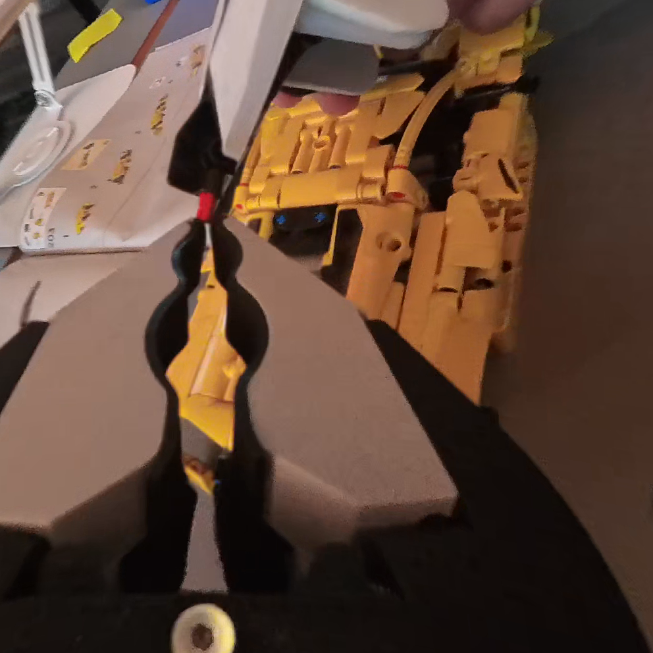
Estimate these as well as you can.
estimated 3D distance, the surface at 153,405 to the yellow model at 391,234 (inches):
4.8
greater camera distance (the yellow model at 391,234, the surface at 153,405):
yellow model at 391,234
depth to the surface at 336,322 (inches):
3.9
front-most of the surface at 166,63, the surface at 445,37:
surface at 445,37
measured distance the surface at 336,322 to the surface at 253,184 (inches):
4.9
